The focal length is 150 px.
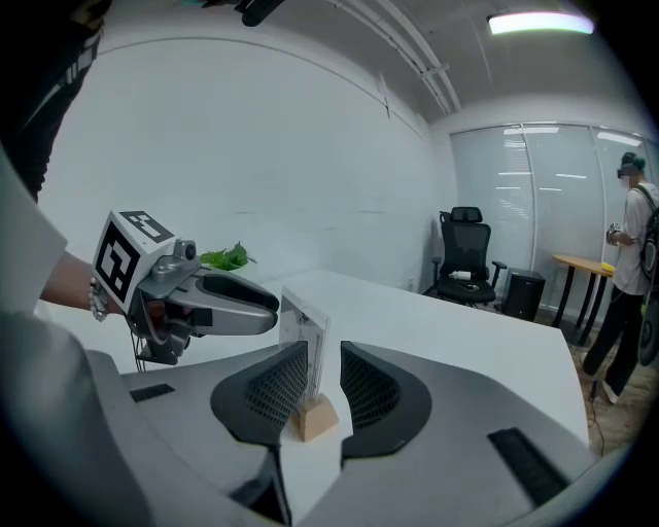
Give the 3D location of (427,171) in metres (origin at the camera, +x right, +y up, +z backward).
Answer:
(1.283, 1.185, -1.629)

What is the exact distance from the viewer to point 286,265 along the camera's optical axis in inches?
28.72

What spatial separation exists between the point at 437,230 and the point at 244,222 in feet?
7.841

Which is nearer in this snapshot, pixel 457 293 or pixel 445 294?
pixel 457 293

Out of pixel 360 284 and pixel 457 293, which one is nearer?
pixel 360 284

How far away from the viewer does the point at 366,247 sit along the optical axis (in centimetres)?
105.2

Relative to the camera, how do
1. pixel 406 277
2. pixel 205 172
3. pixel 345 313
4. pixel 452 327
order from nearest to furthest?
pixel 452 327
pixel 345 313
pixel 205 172
pixel 406 277

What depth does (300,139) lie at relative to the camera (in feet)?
2.197

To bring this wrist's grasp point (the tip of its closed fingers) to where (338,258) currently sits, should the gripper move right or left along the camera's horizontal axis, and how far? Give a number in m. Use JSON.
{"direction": "right", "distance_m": 0.068}

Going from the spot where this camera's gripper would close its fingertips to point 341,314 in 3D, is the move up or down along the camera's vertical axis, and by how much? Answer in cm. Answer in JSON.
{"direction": "down", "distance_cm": 8.8}

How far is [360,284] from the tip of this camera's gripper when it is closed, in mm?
516

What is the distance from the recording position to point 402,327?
0.329 meters

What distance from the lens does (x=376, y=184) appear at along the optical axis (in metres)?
1.043

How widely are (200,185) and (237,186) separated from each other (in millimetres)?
149

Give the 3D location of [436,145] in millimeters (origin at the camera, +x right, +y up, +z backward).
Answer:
(1605, 1751, -1704)

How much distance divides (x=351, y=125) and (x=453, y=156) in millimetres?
1869

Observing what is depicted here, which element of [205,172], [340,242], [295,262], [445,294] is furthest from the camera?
[445,294]

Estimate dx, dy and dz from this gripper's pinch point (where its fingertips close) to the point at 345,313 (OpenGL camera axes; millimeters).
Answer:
(56, -87, -315)

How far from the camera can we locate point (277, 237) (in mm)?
687

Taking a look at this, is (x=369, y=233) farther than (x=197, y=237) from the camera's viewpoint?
Yes

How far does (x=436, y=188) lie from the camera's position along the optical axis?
183.7 cm

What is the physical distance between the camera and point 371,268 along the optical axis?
3.655 ft

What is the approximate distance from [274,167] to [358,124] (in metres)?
0.760

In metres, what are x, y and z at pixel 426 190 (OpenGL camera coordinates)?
(1.214, 0.892, -1.626)

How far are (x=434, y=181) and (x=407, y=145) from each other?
82.8 cm

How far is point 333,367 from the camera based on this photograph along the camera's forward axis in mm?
248

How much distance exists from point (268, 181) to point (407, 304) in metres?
0.723
